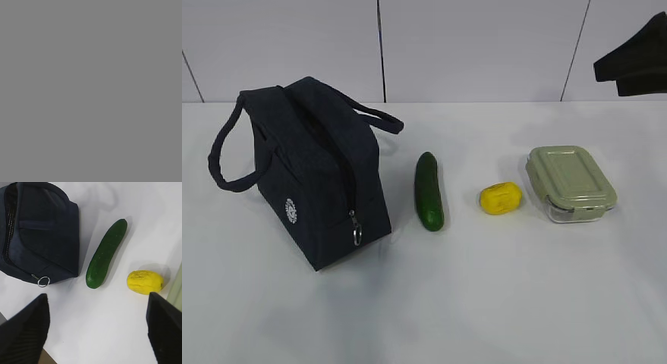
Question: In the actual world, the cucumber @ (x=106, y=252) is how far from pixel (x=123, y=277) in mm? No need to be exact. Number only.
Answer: 67

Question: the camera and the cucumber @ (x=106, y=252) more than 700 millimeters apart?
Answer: No.

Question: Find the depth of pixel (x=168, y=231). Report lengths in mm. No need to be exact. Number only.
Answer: 378

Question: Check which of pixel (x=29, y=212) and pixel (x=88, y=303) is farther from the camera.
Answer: pixel (x=88, y=303)

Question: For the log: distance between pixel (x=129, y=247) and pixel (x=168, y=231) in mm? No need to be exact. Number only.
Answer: 87

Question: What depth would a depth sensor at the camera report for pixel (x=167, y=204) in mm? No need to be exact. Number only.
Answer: 397

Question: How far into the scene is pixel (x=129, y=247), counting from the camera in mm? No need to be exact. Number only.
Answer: 419

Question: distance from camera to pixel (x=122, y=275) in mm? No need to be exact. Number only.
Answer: 408

